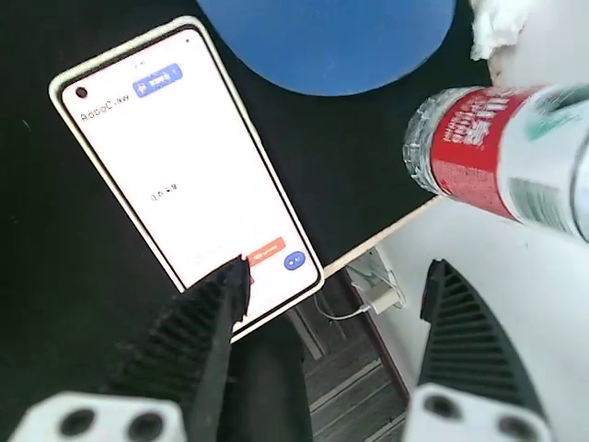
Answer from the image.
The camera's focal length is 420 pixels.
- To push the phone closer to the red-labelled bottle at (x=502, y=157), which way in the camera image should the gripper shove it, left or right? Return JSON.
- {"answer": "right"}
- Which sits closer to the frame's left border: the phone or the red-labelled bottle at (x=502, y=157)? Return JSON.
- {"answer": "the phone"}
